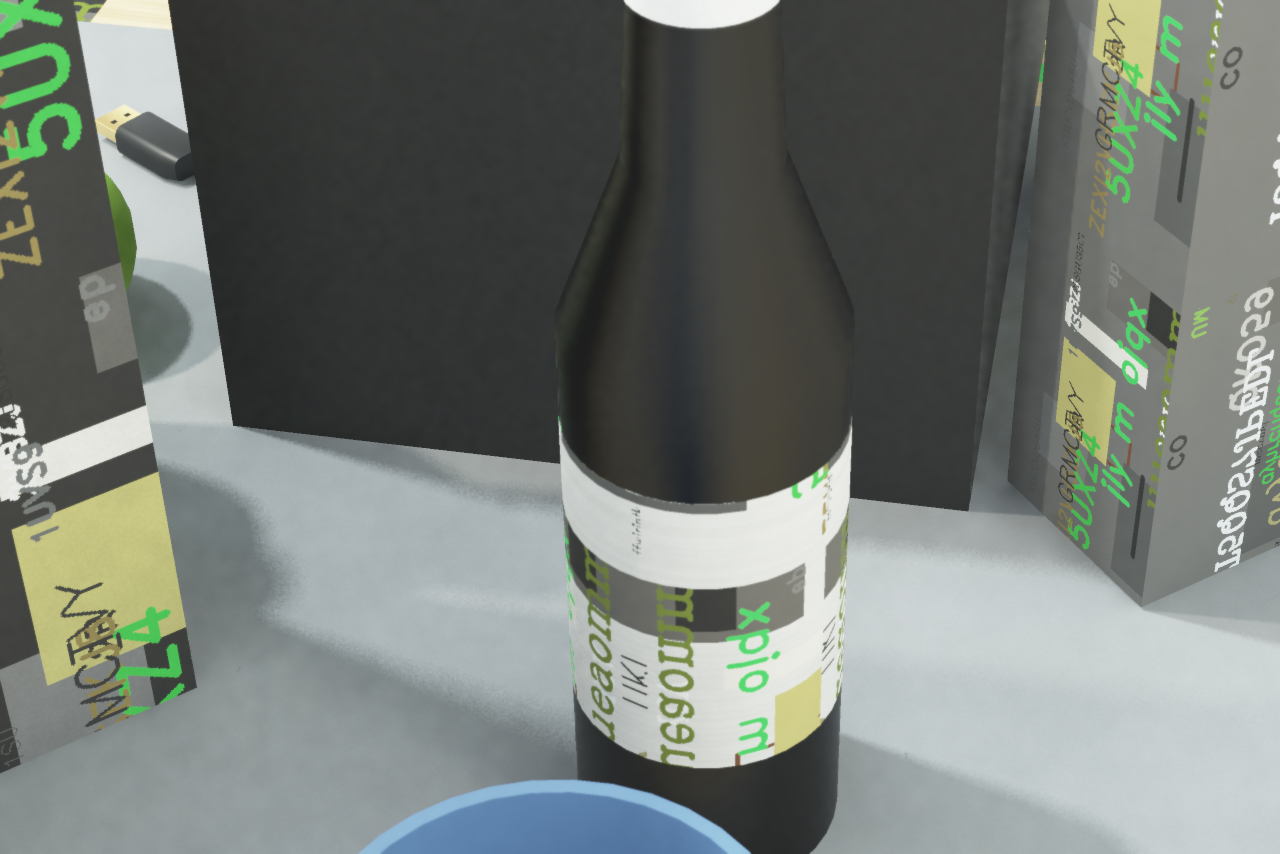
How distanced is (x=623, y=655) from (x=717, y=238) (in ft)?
0.34

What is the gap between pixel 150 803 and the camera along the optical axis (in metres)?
0.62

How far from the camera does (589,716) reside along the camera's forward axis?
0.58 metres

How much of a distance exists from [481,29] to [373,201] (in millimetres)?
61

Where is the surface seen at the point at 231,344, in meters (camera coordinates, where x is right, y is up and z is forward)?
(-0.108, 0.022, 0.708)

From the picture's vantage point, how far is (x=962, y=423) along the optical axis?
676 mm

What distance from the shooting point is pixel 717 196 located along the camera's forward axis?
1.622ft

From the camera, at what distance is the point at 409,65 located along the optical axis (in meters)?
0.64

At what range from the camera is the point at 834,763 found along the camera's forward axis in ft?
1.97

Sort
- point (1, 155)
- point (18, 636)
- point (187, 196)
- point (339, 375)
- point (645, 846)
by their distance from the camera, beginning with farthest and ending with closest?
point (187, 196) > point (339, 375) > point (18, 636) > point (1, 155) > point (645, 846)

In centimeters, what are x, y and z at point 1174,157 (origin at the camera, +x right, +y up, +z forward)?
(11.7, 5.9, 58.7)

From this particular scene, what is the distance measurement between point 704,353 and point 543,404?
0.650ft

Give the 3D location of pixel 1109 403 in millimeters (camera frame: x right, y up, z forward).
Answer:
(113, 6, 645)

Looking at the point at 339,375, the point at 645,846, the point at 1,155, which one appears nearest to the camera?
the point at 645,846

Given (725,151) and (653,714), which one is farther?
(653,714)

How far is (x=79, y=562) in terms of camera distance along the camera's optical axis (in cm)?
60.7

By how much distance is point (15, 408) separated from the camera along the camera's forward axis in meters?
0.57

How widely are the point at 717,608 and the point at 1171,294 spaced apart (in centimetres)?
14.0

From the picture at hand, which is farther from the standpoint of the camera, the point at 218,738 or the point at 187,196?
the point at 187,196

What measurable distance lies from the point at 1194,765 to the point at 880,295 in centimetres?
13.5

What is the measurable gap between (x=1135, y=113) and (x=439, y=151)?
170 mm

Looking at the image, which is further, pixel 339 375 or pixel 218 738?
pixel 339 375

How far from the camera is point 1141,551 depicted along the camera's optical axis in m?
0.66
